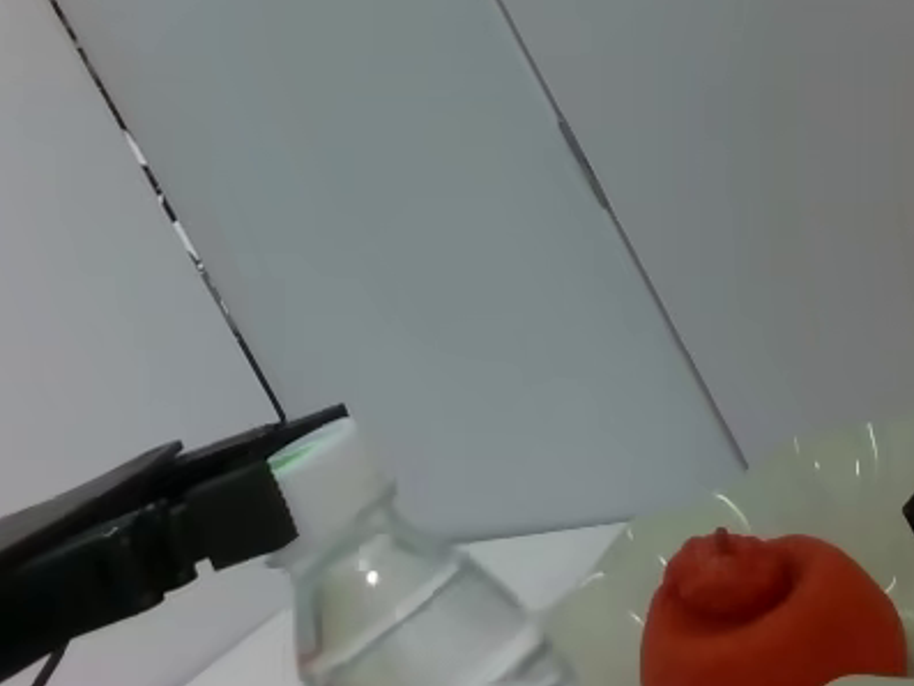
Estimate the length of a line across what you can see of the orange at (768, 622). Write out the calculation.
Physical size ≈ 8.2 cm
Edge pixels: (645, 622), (901, 622)
Size in the image = 901 - 645 = 256 px
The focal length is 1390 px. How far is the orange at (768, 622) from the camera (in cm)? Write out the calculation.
Depth = focal length × physical size / size in the image = 1390 × 8.2 / 256 = 44.5 cm
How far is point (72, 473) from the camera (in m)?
0.88
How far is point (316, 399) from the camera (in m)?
0.93
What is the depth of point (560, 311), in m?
0.72
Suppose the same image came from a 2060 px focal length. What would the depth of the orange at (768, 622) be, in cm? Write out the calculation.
Depth = focal length × physical size / size in the image = 2060 × 8.2 / 256 = 66.0 cm
